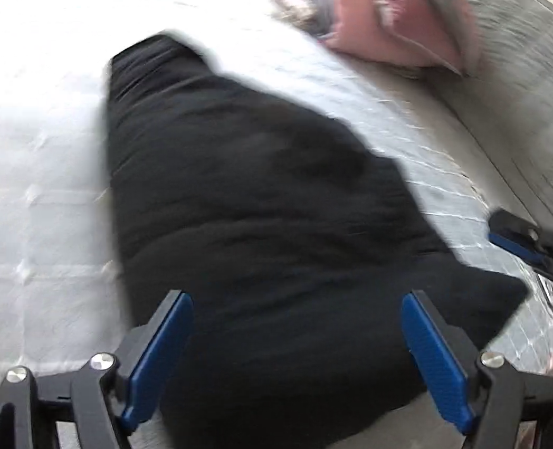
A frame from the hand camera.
Q: In this picture, how far from the camera is the surface at 170,7, in centimeters? Reply in plain English.
A: 58.9 cm or so.
Q: In this picture, how far from the camera is the surface at 536,74, in centimeters? Reply in plain English.
A: 74.8 cm or so.
Q: In this picture, how far from the camera is the surface at 88,135, in centimeters? Reply in plain English.
A: 27.8 cm or so.
Q: In this picture, how far from the camera is the surface at 35,334, in centimeters? Reply in plain English.
A: 16.3 cm or so.
Q: In this picture, how far from the camera is the surface at 160,370, in centimeters? Reply in plain English.
A: 8.7 cm or so.
Q: In this picture, how far from the camera is the surface at 447,69, in centimeters? Reply in plain English.
A: 101.5 cm or so.
